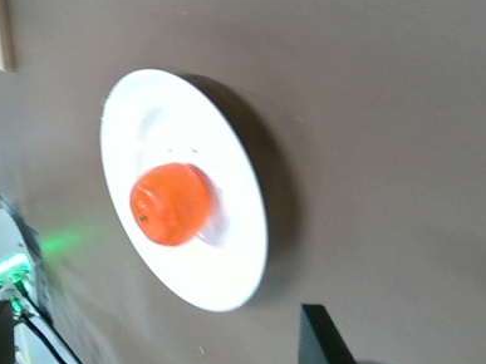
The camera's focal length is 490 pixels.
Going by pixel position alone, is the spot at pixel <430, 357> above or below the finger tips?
below
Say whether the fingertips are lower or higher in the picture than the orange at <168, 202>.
lower
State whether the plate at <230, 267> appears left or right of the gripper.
right
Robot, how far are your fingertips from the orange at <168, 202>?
roughly 22.7cm
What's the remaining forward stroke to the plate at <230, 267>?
roughly 22.8cm
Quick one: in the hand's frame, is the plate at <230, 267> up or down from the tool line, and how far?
7.4cm down
